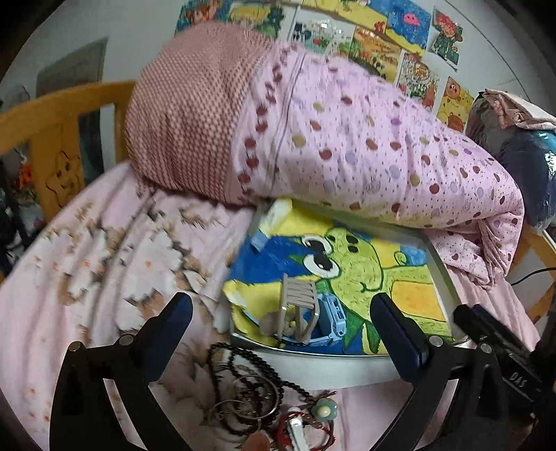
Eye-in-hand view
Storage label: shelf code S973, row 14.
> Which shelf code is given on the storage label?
The shelf code is S973.
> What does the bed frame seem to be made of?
It seems to be made of wood.
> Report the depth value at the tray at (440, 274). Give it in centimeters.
31.0 cm
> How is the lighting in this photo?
Bright, with dappled shadows on the left
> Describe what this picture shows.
A robot gripper's black fingers reach toward a colourful tray holding a few small items on a bed with patterned bedding, with bracelets and other accessories lying in front of it.
